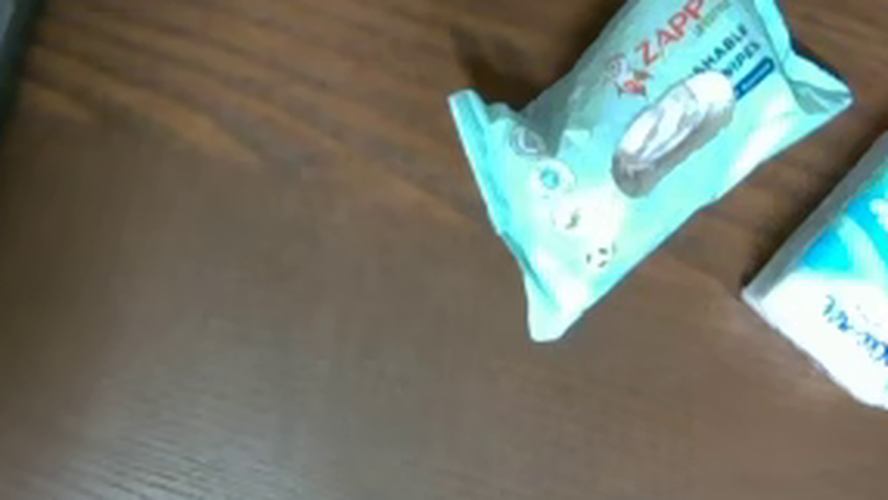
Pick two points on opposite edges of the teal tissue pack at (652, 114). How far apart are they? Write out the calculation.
True span ≈ 10.3 cm
Edge pixels: (495, 223), (785, 24)
Apparent span = √((785 − 495)² + (223 − 24)²) = 352 px
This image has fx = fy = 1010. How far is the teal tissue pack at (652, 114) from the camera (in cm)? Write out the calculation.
Depth = focal length × true span ÷ apparent span = 1010 × 10.3 ÷ 352 = 29.6 cm
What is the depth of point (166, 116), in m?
0.346
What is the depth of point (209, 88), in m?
0.345
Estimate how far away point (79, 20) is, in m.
0.347
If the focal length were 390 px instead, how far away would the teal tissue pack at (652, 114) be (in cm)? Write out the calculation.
Depth = focal length × true span ÷ apparent span = 390 × 10.3 ÷ 352 = 11.4 cm
